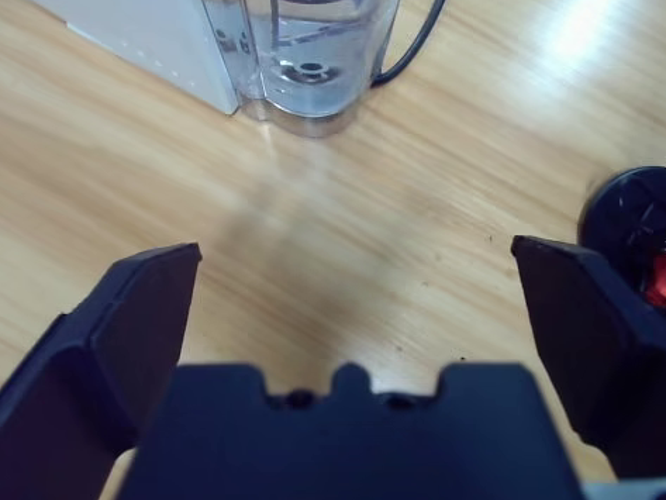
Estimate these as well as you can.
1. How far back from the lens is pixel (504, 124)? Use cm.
27.7cm
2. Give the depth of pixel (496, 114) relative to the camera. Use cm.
27.8cm
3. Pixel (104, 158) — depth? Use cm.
26.3cm
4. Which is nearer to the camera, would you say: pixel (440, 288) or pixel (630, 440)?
Pixel (630, 440)
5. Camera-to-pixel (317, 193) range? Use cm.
26.3cm
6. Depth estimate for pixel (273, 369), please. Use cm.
24.1cm
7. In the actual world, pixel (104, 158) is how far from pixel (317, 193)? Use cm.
13.1cm
